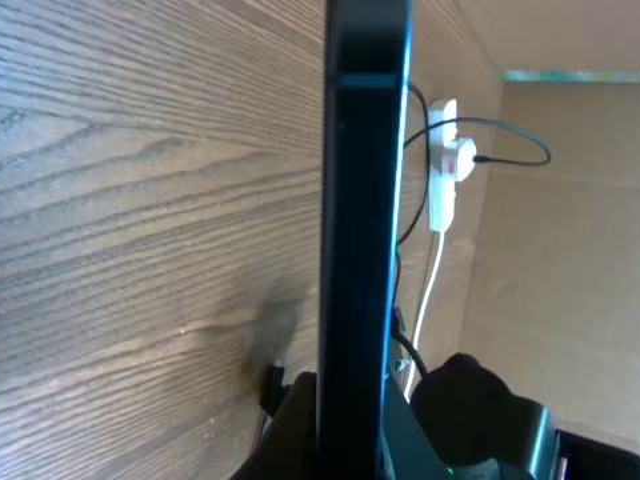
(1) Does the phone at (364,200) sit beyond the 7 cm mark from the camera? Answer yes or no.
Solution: No
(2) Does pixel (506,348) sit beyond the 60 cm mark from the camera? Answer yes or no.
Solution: Yes
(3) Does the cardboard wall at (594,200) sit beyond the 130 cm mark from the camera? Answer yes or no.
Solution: No
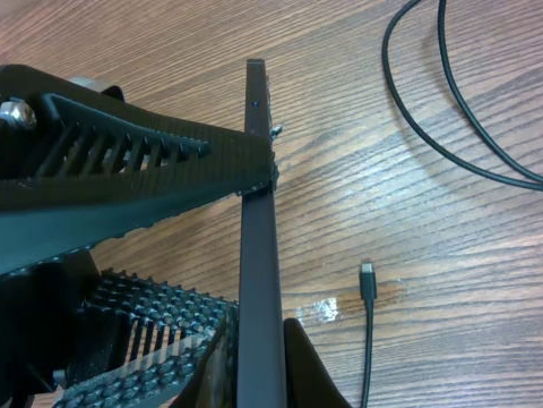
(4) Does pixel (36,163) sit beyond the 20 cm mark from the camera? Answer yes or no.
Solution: No
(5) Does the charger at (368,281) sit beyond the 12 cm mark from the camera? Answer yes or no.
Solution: Yes
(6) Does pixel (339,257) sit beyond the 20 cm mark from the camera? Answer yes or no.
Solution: Yes
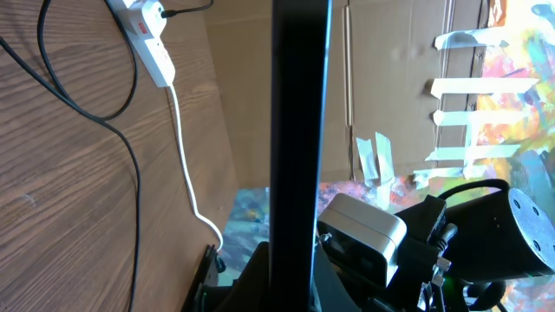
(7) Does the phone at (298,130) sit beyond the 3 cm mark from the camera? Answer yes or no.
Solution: Yes
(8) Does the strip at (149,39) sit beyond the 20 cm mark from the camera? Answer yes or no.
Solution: Yes
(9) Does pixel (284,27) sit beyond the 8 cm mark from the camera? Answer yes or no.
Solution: No
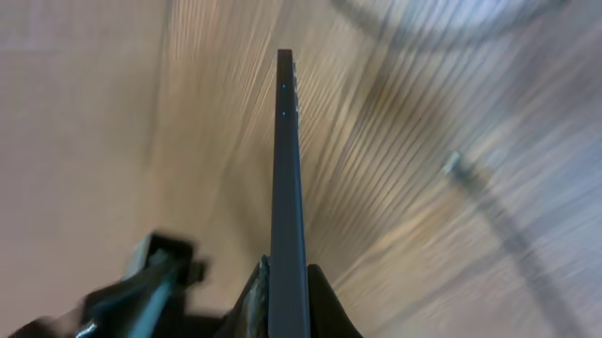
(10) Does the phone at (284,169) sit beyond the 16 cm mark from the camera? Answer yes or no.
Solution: No
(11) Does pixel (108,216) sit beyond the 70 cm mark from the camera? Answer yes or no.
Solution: No
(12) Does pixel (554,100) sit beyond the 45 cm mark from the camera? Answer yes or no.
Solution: No
